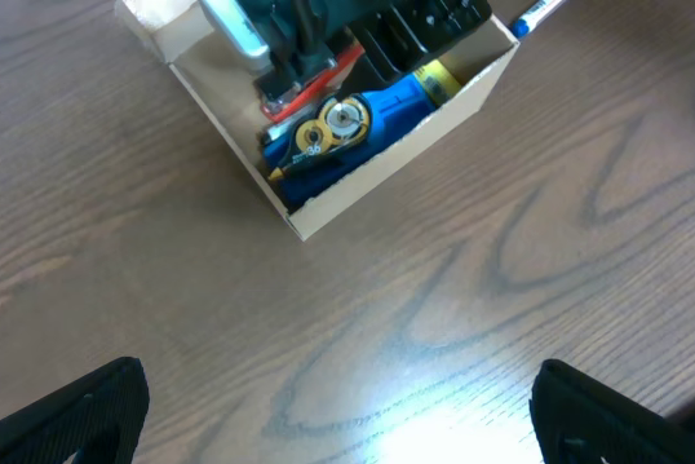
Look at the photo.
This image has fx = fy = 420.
### How much space is there between your fingertips and the cardboard near (200,53) (centimeters)? Format: JSON
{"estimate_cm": 27.2}

